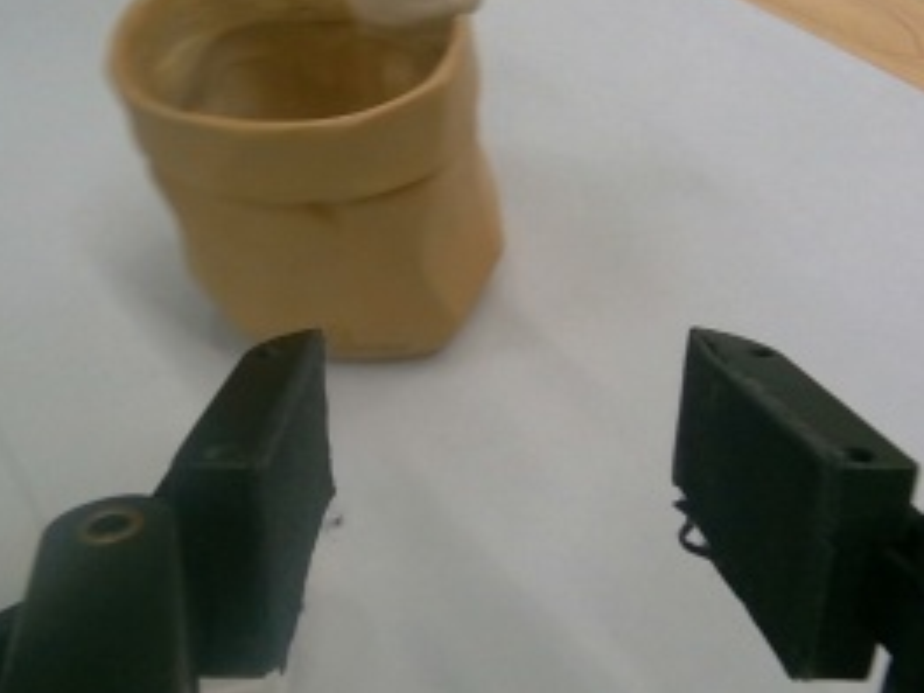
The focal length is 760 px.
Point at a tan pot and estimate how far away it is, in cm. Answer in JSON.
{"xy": [341, 131], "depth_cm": 14.1}
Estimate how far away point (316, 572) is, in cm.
16.9
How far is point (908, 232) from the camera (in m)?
0.222
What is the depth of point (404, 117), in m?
0.144
